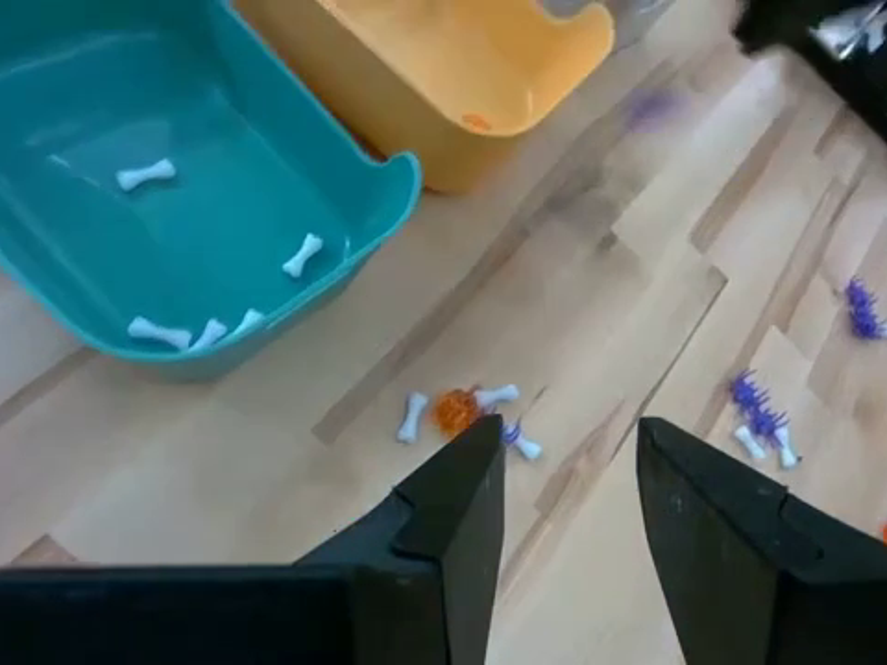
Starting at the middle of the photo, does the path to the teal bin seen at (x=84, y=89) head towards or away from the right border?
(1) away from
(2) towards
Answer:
1
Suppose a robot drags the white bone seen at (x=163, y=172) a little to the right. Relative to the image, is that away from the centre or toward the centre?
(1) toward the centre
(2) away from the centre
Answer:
1
